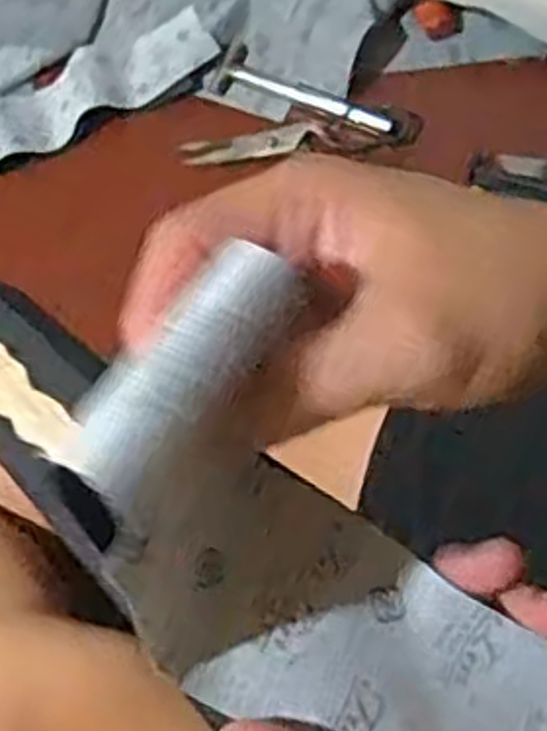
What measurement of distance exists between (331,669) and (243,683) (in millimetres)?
28

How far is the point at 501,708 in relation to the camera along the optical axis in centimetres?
35.8

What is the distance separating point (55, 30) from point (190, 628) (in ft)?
2.696

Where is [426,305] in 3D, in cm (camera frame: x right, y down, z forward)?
(3.9, -1.5, 28.1)

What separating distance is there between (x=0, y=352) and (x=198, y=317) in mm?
478

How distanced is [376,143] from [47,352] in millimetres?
389

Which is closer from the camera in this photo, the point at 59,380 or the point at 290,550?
the point at 290,550

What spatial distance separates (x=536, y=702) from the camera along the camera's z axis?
1.182 ft

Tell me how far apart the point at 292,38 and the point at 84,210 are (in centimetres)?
23.9

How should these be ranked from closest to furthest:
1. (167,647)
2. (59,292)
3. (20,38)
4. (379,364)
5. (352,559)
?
1. (379,364)
2. (167,647)
3. (352,559)
4. (59,292)
5. (20,38)

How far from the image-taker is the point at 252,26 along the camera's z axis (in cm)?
97.3

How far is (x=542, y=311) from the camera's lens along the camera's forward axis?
11.28 inches

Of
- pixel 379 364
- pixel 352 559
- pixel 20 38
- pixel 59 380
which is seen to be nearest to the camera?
pixel 379 364

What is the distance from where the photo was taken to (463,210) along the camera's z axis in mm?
293

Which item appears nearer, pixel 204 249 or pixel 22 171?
pixel 204 249

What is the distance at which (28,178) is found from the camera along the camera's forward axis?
3.167 ft

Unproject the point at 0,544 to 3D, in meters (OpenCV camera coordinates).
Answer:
(-0.171, 0.111, 0.721)

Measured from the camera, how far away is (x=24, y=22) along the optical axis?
102.9 centimetres

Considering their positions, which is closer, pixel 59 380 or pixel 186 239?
pixel 186 239

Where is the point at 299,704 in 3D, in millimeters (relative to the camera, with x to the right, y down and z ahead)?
(8, 100, 337)

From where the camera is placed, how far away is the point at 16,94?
993mm

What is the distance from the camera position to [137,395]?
25.2cm

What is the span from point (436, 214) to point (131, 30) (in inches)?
30.19
